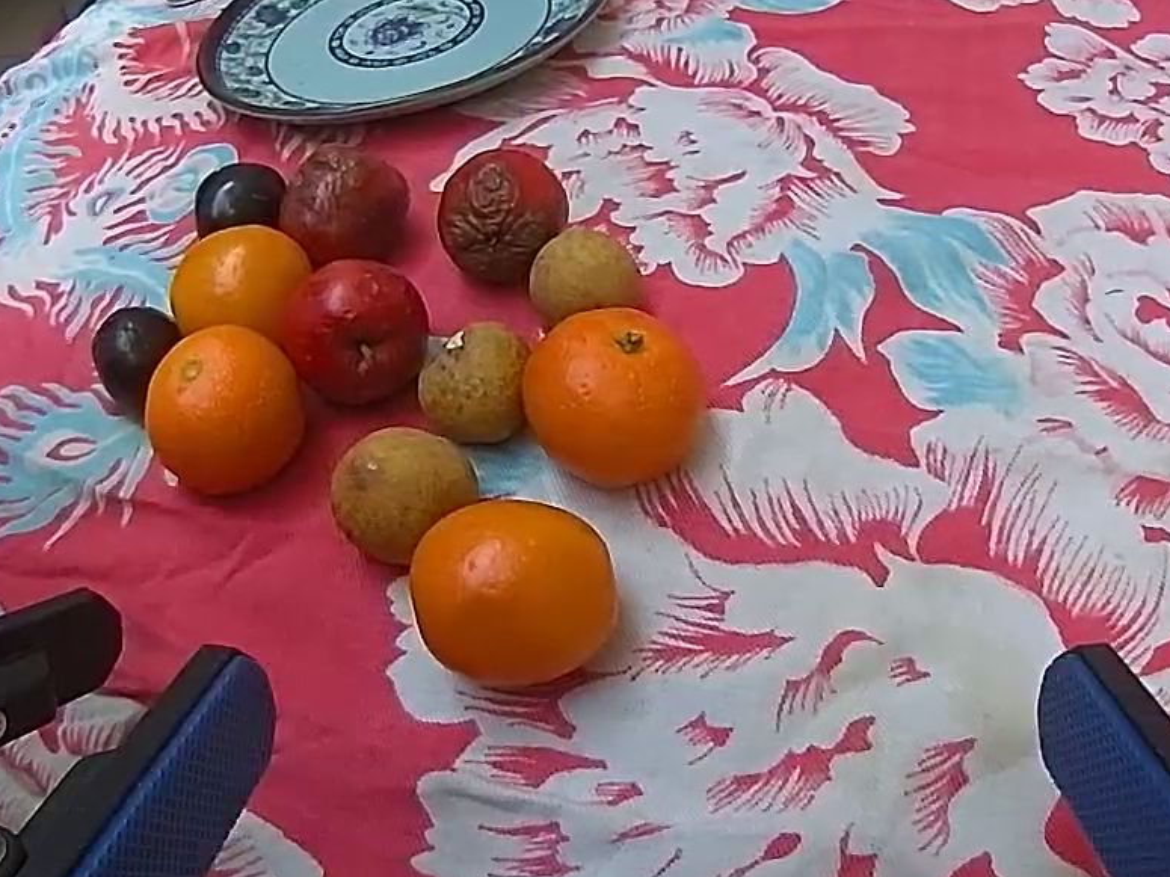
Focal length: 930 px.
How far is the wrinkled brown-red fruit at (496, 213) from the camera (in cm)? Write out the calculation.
True size ≈ 3.0 cm
Edges: (458, 264), (539, 159)
Size in pixels = √((539 − 458)² + (264 − 159)²) = 133 px
Distance from the camera = focal length × true size / size in pixels = 930 × 3.0 / 133 = 21.0 cm
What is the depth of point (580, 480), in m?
0.184
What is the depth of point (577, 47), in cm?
29.4
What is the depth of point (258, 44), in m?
0.304
